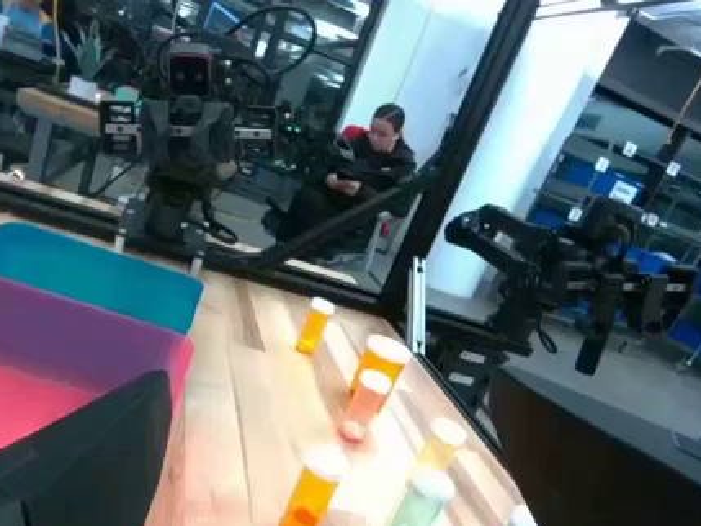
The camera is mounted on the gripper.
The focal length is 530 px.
Prompt: Quick check: the small bottle near [432, 489] or the white cap near [327, 463], which is closer to the claw?
Response: the white cap

